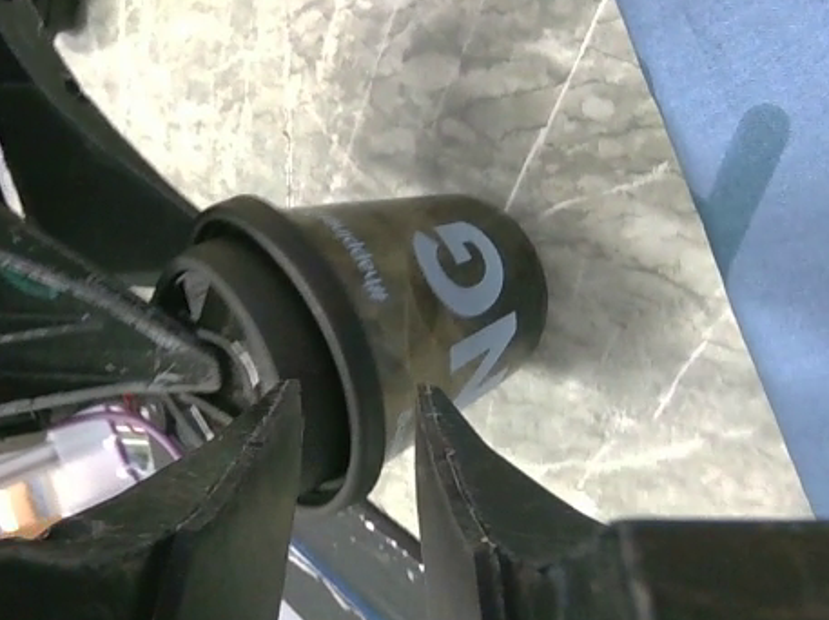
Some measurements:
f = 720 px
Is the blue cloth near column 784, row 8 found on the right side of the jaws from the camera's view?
yes

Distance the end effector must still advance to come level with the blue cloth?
6.7 cm

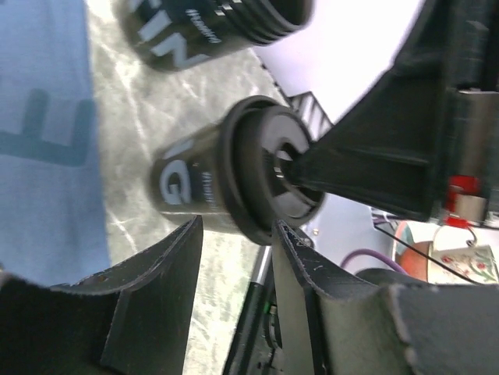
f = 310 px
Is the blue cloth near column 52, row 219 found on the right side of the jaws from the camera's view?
no

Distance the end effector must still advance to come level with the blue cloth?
1.4 cm

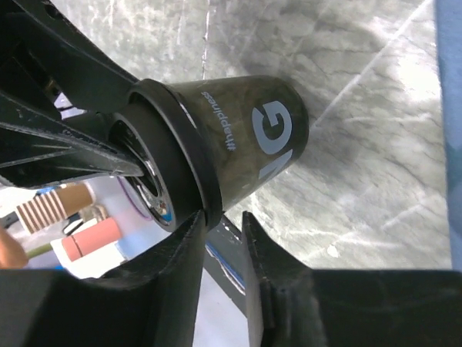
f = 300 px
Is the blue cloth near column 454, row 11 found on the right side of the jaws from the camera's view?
yes

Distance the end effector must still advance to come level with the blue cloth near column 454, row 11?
4.1 cm

